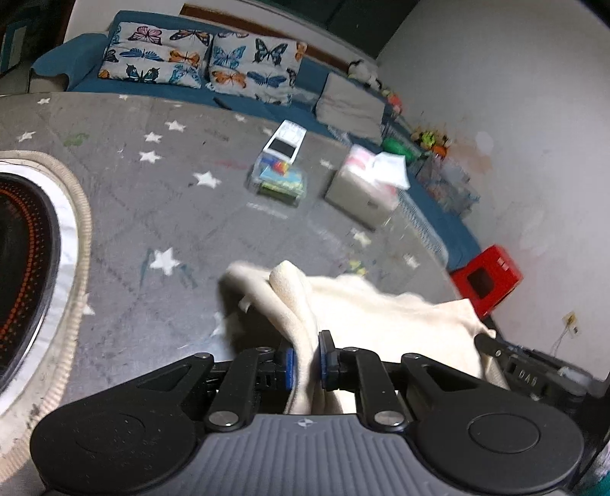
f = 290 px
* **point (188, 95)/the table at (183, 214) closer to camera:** the table at (183, 214)
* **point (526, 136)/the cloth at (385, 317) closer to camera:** the cloth at (385, 317)
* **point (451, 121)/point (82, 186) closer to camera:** point (82, 186)
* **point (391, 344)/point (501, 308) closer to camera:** point (391, 344)
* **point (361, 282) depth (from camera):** 25.7 cm
